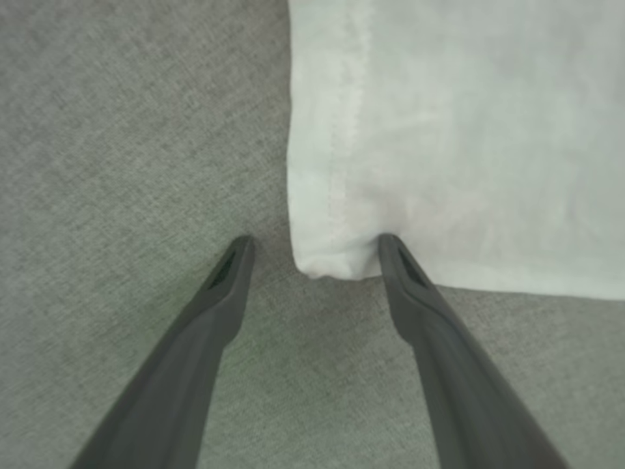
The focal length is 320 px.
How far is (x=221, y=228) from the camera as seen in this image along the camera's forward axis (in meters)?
0.085

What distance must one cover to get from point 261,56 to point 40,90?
0.192 feet

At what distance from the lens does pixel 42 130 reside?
79 mm

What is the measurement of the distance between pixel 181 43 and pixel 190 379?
7.5cm

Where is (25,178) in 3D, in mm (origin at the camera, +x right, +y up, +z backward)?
(-80, 15, -83)

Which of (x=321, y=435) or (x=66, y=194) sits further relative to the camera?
(x=321, y=435)

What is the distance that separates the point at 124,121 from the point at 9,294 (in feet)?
0.230

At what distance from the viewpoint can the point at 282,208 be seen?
0.272ft

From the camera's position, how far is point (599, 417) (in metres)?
0.108

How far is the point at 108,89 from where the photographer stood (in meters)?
0.075

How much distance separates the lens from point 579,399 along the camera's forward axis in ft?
0.343

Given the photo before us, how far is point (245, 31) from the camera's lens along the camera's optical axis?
0.071 metres

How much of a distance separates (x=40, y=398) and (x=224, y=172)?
0.109 metres

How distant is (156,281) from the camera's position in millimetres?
91

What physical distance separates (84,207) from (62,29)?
0.045 metres

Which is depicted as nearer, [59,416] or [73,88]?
[73,88]

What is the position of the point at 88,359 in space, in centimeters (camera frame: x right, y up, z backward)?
(-7.3, -4.1, -10.1)

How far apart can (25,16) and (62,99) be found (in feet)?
0.070

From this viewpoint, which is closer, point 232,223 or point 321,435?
point 232,223

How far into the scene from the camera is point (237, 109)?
7.6 cm

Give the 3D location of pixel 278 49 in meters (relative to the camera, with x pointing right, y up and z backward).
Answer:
(-0.008, 0.043, -0.072)
